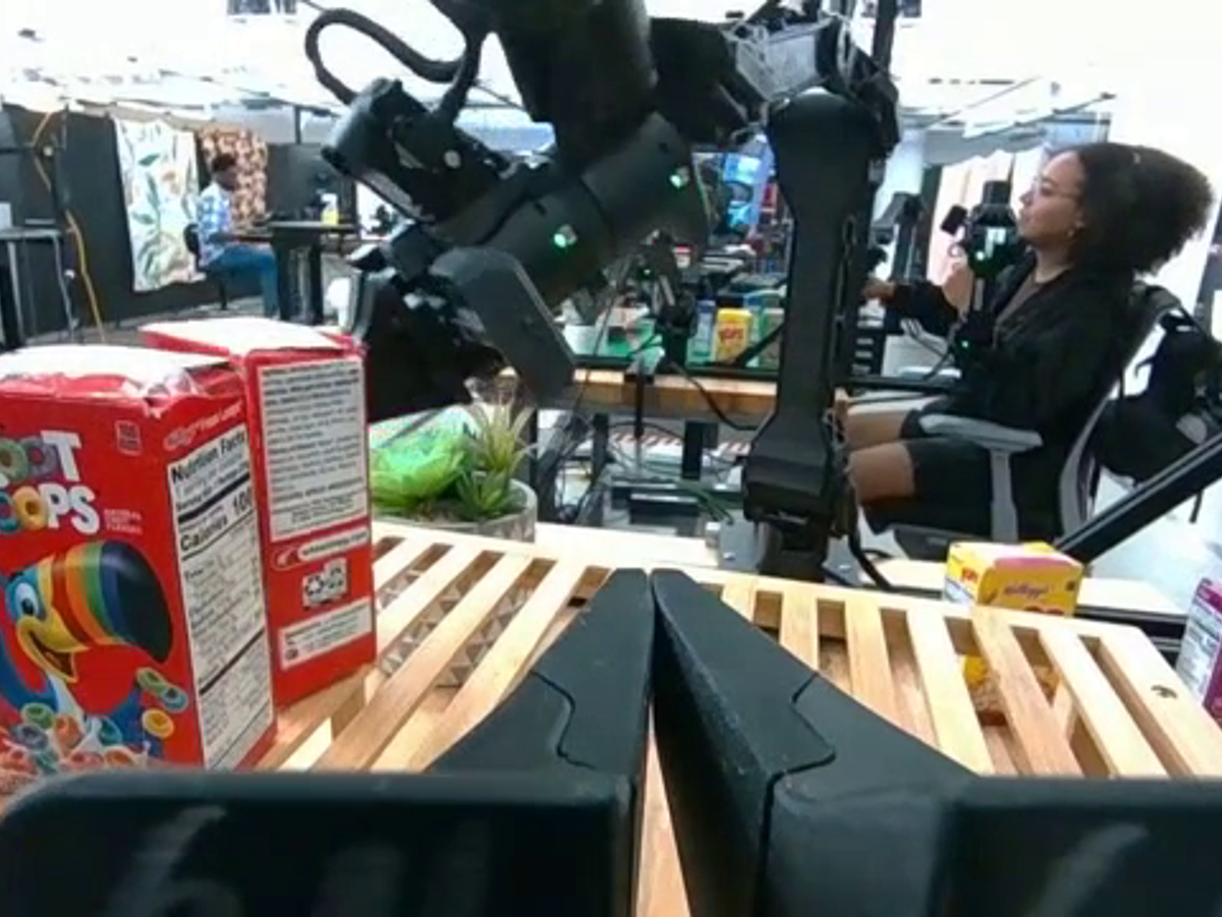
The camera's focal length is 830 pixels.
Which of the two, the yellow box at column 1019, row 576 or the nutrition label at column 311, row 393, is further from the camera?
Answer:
The yellow box.
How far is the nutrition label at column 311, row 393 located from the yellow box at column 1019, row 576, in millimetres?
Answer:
465 millimetres.
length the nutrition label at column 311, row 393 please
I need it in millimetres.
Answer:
55 millimetres.
